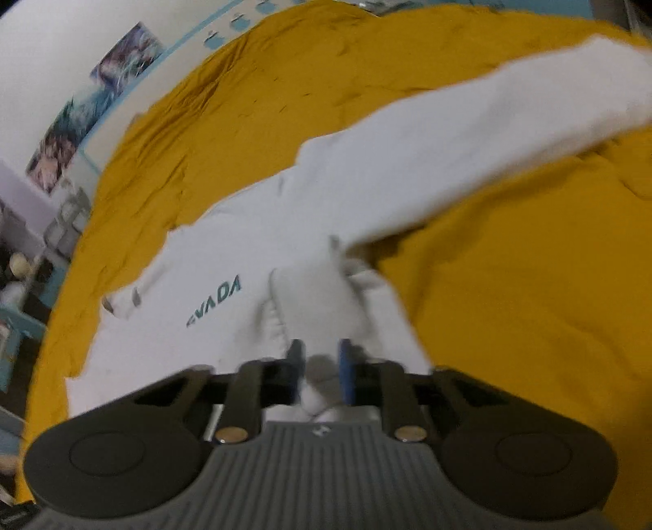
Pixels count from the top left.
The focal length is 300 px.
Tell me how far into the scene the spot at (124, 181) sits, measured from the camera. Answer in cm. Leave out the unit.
109.1
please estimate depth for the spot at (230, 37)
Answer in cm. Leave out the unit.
114.7
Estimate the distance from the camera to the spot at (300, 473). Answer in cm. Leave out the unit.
4.8
